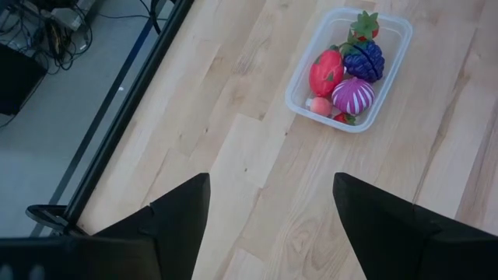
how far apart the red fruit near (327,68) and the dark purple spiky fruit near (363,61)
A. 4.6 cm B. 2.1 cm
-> A. 4.6 cm
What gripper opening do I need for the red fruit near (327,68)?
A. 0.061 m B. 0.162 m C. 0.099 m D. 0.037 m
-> A. 0.061 m
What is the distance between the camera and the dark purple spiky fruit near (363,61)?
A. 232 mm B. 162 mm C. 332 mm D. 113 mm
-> C. 332 mm
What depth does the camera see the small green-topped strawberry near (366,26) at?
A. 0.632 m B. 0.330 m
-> B. 0.330 m
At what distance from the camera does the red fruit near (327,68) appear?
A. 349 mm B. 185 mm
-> A. 349 mm
